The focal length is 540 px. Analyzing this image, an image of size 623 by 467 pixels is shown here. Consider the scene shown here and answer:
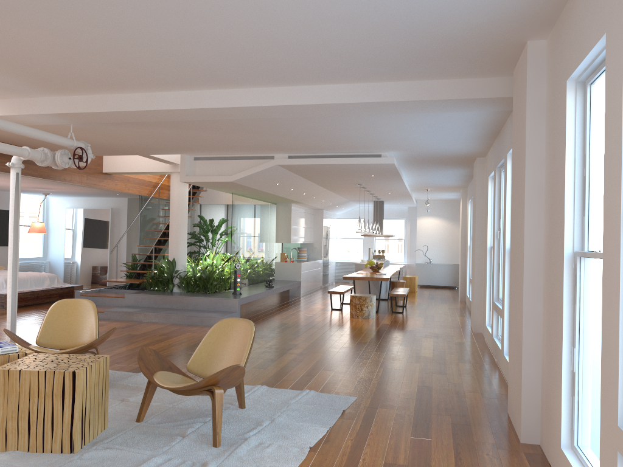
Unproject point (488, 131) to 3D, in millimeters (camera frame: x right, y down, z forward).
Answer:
(2085, -1209, 6364)

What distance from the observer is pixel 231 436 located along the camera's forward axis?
369 centimetres

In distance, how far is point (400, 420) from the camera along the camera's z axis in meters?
4.15

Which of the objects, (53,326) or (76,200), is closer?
(53,326)

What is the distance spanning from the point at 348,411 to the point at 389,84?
2.83 metres

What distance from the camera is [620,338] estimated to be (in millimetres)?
2168

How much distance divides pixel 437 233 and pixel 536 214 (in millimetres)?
13383

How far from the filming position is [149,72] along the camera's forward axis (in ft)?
15.4

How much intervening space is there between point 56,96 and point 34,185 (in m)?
6.07

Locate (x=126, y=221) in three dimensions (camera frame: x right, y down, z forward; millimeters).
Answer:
(-4713, -302, 13726)

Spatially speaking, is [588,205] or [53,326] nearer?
[588,205]

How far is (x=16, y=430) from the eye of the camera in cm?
338

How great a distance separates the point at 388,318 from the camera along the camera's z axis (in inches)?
378

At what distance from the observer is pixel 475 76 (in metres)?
4.59

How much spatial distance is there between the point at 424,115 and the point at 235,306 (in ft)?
15.7

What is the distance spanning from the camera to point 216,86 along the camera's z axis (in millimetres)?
5072

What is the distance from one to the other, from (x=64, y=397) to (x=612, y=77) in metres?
3.47

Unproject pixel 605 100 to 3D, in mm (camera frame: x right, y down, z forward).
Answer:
(1309, -594, 2401)

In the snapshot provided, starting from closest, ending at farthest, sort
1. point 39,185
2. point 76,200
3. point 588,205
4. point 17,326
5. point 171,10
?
point 588,205 < point 171,10 < point 17,326 < point 39,185 < point 76,200

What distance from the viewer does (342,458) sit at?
3398mm

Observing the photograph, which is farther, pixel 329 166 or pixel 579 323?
pixel 329 166

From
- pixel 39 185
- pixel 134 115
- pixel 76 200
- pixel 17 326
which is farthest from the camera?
pixel 76 200

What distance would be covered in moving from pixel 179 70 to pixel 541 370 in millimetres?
3692
